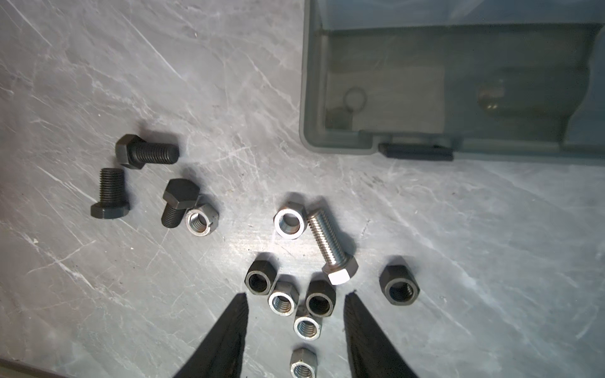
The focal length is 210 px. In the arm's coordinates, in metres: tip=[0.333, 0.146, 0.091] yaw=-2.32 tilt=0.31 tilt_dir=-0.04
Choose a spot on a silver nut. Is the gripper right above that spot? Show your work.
Silver nut: pixel (288, 219)
Where the gripper would land: (316, 237)
Error right in the picture ~ -0.024 m
Error up in the picture ~ 0.007 m
Picture right, in the arm's axes = (cos(yaw), sin(yaw)) = (cos(-2.32), sin(-2.32)) = (-0.681, -0.732)
Picture up, in the arm's axes = (-sin(yaw), cos(yaw)) = (0.732, -0.681)
Move = error right * picture right + error up * picture up = -0.024 * (-0.681, -0.732) + 0.007 * (0.732, -0.681) = (0.021, 0.013) m
Target = tip + move = (0.333, 0.146) + (0.021, 0.013) = (0.354, 0.159) m
Distance to move = sqrt(0.021**2 + 0.013**2) = 0.025 m
Lined up (within 0.02 m)? 0.025 >= 0.02, so no
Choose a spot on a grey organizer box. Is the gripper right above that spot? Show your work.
Grey organizer box: pixel (431, 79)
Where the gripper would land: (316, 237)
Error right in the picture ~ 0.068 m
Error up in the picture ~ 0.102 m
Picture right, in the arm's axes = (cos(yaw), sin(yaw)) = (cos(-2.32), sin(-2.32)) = (-0.681, -0.732)
Picture up, in the arm's axes = (-sin(yaw), cos(yaw)) = (0.732, -0.681)
Move = error right * picture right + error up * picture up = 0.068 * (-0.681, -0.732) + 0.102 * (0.732, -0.681) = (0.028, -0.119) m
Target = tip + move = (0.333, 0.146) + (0.028, -0.119) = (0.361, 0.027) m
Distance to move = sqrt(0.028**2 + (-0.119)**2) = 0.122 m
Lined up (within 0.02 m)? 0.122 >= 0.02, so no
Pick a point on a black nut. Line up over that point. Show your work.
Black nut: pixel (400, 288)
Where the gripper would land: (316, 237)
Error right in the picture ~ 0.065 m
Error up in the picture ~ -0.036 m
Picture right, in the arm's axes = (cos(yaw), sin(yaw)) = (cos(-2.32), sin(-2.32)) = (-0.681, -0.732)
Picture up, in the arm's axes = (-sin(yaw), cos(yaw)) = (0.732, -0.681)
Move = error right * picture right + error up * picture up = 0.065 * (-0.681, -0.732) + (-0.036) * (0.732, -0.681) = (-0.071, -0.023) m
Target = tip + move = (0.333, 0.146) + (-0.071, -0.023) = (0.262, 0.123) m
Distance to move = sqrt((-0.071)**2 + (-0.023)**2) = 0.075 m
Lined up before moving (within 0.02 m)? 0.075 >= 0.02, so no
